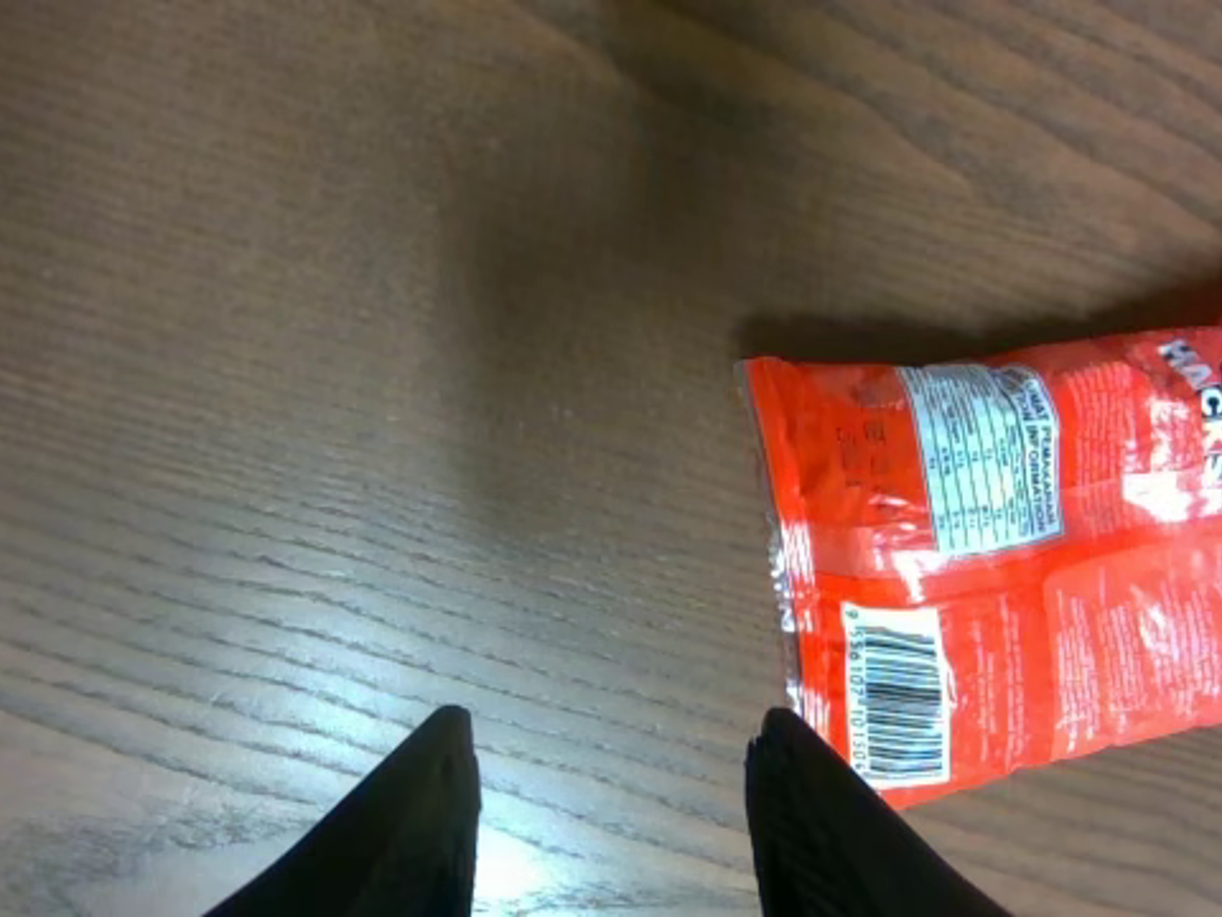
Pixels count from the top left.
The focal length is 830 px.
> From this photo, how wide is the white barcode label at <897, 676>?
2.2 cm.
> please estimate depth for the red snack bag at <1078, 510>
17.9 cm.
